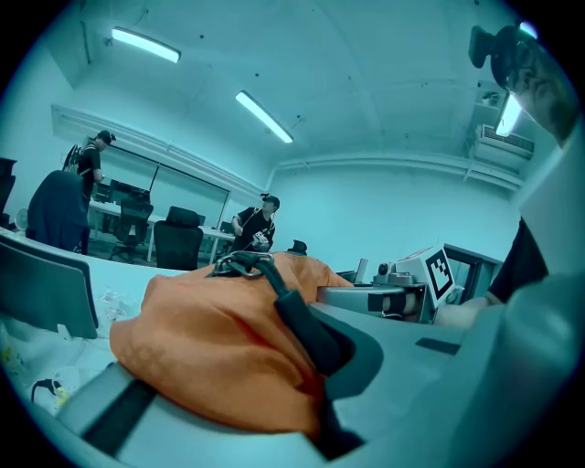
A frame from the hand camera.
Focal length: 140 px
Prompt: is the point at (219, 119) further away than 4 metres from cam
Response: no

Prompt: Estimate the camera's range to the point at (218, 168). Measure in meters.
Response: 2.46 metres

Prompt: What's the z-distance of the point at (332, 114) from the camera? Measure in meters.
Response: 1.88 metres

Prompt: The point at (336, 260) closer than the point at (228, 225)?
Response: yes

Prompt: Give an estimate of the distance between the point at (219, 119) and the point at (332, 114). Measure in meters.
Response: 2.32 metres

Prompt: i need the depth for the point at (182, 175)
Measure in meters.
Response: 2.46 metres

